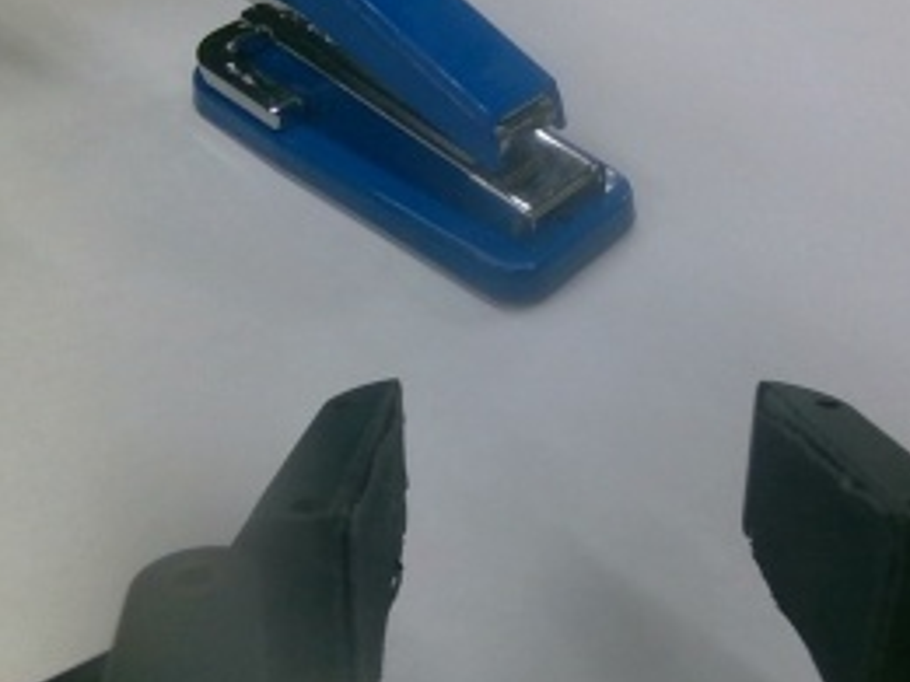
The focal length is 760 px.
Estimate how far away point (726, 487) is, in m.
0.15
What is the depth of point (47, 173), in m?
0.21
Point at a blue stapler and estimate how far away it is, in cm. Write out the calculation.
Location: (365, 78)
Edge pixels: (358, 211), (479, 19)
Apparent size = √((479 − 358)² + (211 − 19)²) = 227 px
True size ≈ 5.4 cm
Distance from the camera = focal length × true size / apparent size = 760 × 5.4 / 227 = 18.1 cm
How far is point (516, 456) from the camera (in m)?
0.16
